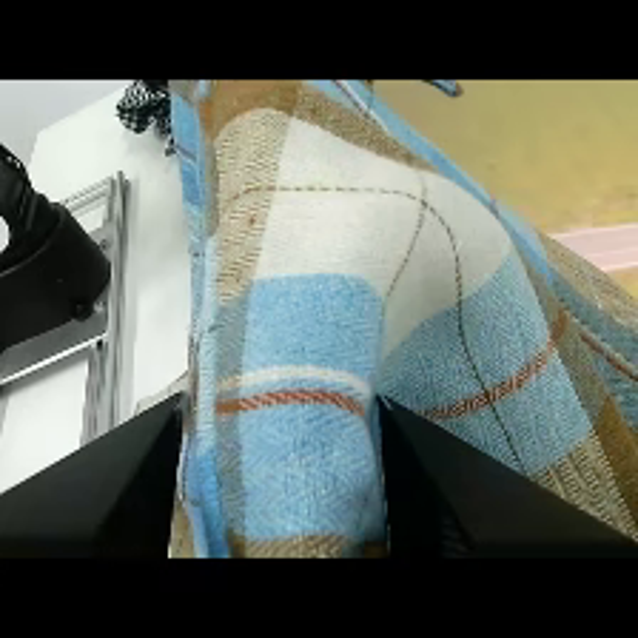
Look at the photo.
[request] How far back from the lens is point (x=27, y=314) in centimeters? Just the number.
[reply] 59.8
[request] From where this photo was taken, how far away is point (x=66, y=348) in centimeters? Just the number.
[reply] 58.6
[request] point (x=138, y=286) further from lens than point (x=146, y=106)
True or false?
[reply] false
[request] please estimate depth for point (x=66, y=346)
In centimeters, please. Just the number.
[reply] 59.0
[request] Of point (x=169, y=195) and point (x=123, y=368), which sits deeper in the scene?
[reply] point (x=169, y=195)
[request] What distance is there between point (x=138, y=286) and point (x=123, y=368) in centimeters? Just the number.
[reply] 11.1
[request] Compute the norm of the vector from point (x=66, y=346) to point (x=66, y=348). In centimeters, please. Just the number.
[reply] 0.4
